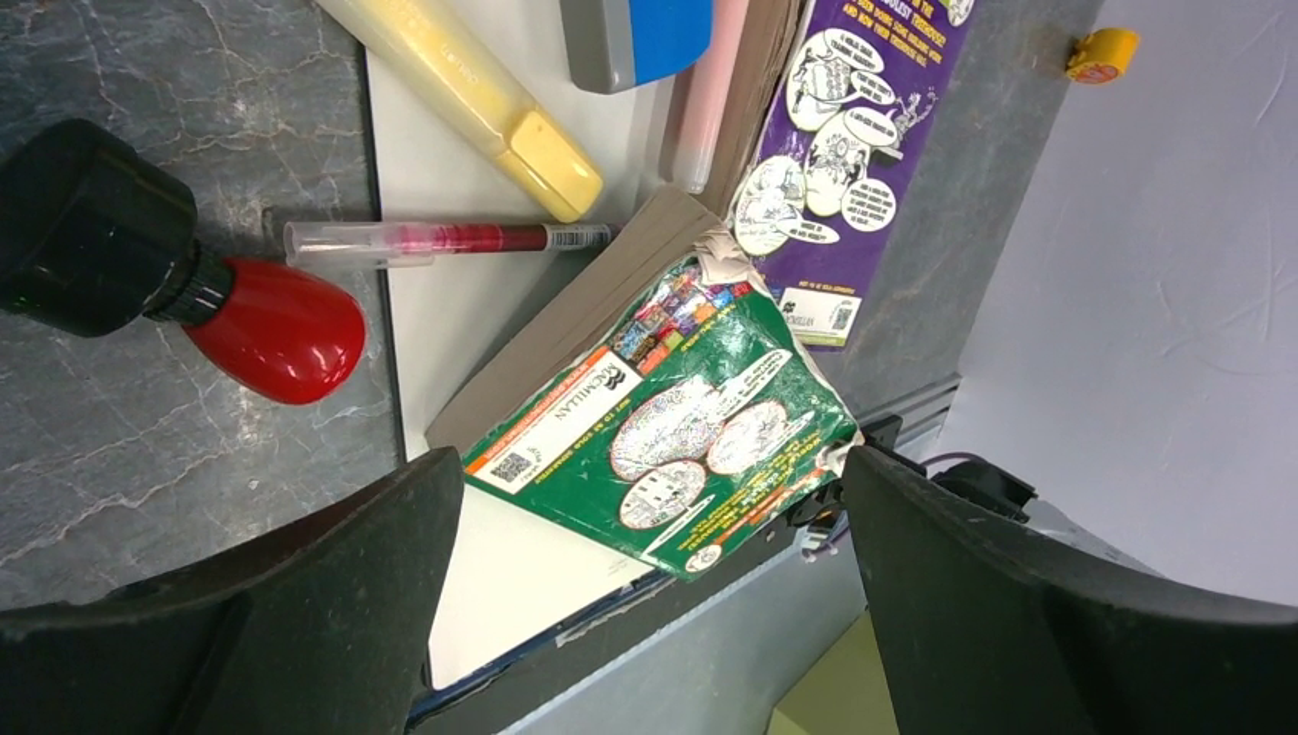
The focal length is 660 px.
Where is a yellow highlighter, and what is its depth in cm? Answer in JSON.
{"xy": [412, 31], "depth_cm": 17.0}
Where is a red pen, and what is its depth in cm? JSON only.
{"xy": [349, 245], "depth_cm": 18.7}
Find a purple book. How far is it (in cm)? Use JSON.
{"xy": [867, 75], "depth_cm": 28.3}
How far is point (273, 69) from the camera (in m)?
0.17
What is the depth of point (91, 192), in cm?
12.3
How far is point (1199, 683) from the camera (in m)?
0.05
